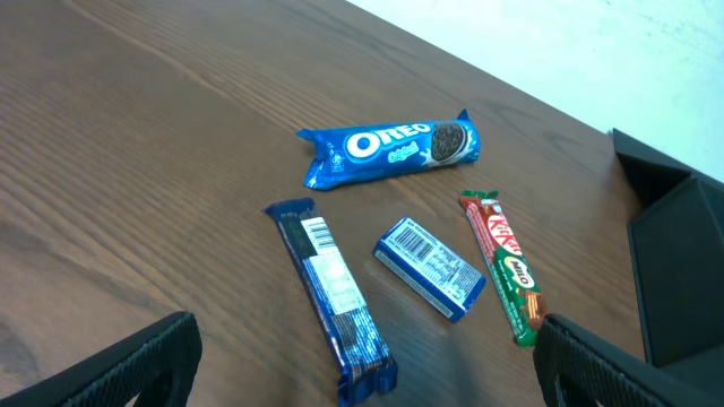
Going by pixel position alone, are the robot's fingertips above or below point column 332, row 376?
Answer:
above
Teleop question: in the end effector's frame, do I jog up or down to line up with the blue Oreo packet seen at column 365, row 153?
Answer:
down
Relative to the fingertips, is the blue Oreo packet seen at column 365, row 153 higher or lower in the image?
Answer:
higher
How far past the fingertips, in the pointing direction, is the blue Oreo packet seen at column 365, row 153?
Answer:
214 millimetres
